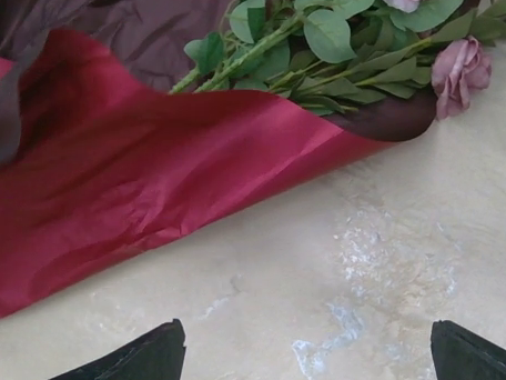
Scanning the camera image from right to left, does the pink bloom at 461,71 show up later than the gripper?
no
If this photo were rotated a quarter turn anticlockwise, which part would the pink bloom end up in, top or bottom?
top
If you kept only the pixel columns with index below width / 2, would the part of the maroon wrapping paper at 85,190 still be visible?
yes
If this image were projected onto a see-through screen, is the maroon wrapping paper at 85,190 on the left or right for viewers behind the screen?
right
